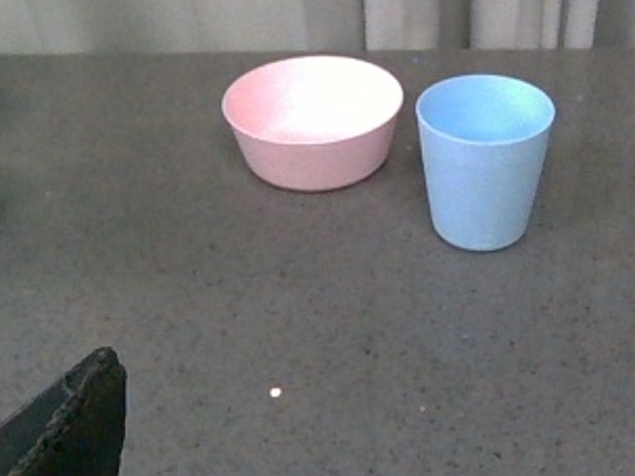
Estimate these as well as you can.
camera-to-point at (x=88, y=422) distance	9 cm
measured depth of the point at (x=406, y=124)	61 cm
more distant: the point at (x=460, y=376) or the point at (x=193, y=193)	the point at (x=193, y=193)
the point at (x=180, y=72) observed depth	70 cm
range the point at (x=460, y=376) to the point at (x=406, y=124)	25 cm
farther object (the point at (x=458, y=188) | the point at (x=19, y=147))	the point at (x=19, y=147)
